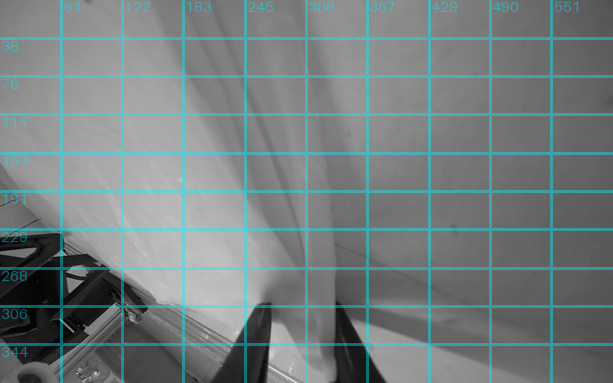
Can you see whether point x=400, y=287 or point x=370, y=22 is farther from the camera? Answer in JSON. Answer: {"result": "point x=400, y=287"}
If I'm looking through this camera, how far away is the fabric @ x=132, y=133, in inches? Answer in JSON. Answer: {"result_in": 2.7}
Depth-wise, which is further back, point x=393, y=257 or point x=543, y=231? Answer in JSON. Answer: {"result": "point x=393, y=257"}
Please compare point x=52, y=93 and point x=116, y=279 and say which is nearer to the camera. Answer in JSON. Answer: {"result": "point x=52, y=93"}
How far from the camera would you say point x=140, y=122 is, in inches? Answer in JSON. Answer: {"result_in": 2.5}
